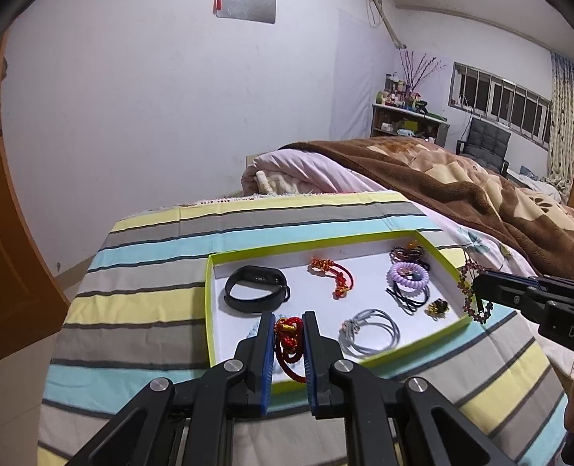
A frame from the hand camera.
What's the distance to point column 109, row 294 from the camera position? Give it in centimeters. The depth is 23.0 centimeters.
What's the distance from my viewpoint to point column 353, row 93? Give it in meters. Depth: 1.850 meters.
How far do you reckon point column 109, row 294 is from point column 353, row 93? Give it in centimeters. Looks like 224.2 centimeters.
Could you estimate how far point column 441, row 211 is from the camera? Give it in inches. Approximately 22.1 inches.
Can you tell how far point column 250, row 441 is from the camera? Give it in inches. Looks like 4.9 inches.
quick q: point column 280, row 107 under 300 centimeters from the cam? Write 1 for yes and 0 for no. 1
